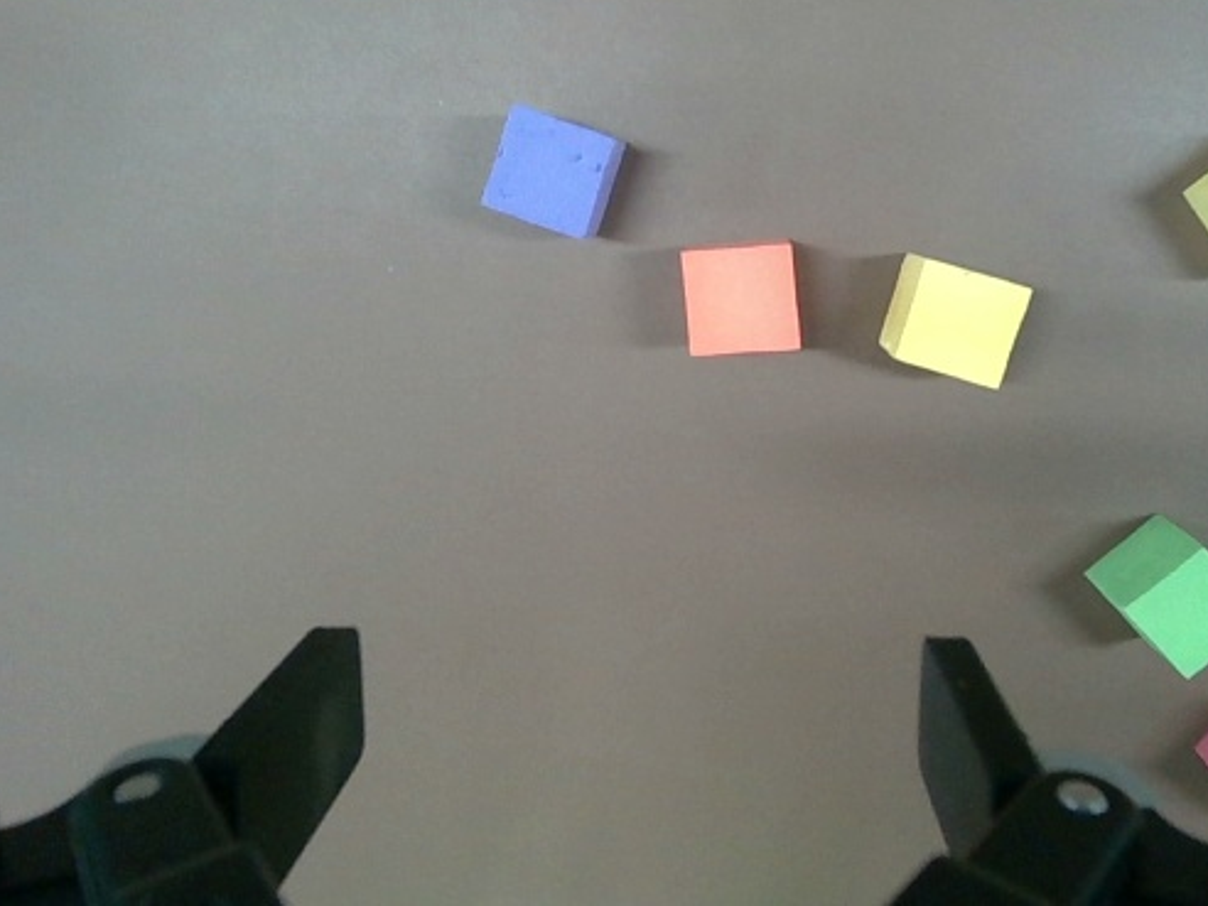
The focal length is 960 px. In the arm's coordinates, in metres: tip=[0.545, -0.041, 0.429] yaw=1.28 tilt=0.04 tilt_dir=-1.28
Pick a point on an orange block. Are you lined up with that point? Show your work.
Orange block: pixel (740, 290)
Going straight down, the gripper lands at: (708, 351)
Offset right in the picture ≈ 0.020 m
Offset up in the picture ≈ 0.041 m
Picture right, in the arm's axes = (cos(yaw), sin(yaw)) = (cos(1.28), sin(1.28)) = (0.287, 0.958)
Picture up, in the arm's axes = (-sin(yaw), cos(yaw)) = (-0.958, 0.287)
Move = offset right × picture right + offset up × picture up = 0.020 × (0.287, 0.958) + 0.041 × (-0.958, 0.287) = (-0.034, 0.031) m
Target = tip + move = (0.545, -0.041) + (-0.034, 0.031) = (0.511, -0.010) m
Distance to move = √((-0.034)² + 0.031²) = 0.046 m
Lined up (within 0.02 m)? 0.046 ≥ 0.02, so no
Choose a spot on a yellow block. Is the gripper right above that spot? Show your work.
Yellow block: pixel (953, 317)
Going straight down, the gripper lands at: (708, 351)
Offset right in the picture ≈ 0.139 m
Offset up in the picture ≈ 0.025 m
Picture right, in the arm's axes = (cos(yaw), sin(yaw)) = (cos(1.28), sin(1.28)) = (0.287, 0.958)
Picture up, in the arm's axes = (-sin(yaw), cos(yaw)) = (-0.958, 0.287)
Move = offset right × picture right + offset up × picture up = 0.139 × (0.287, 0.958) + 0.025 × (-0.958, 0.287) = (0.016, 0.140) m
Target = tip + move = (0.545, -0.041) + (0.016, 0.140) = (0.561, 0.099) m
Distance to move = √(0.016² + 0.140²) = 0.141 m
Lined up (within 0.02 m)? 0.141 ≥ 0.02, so no
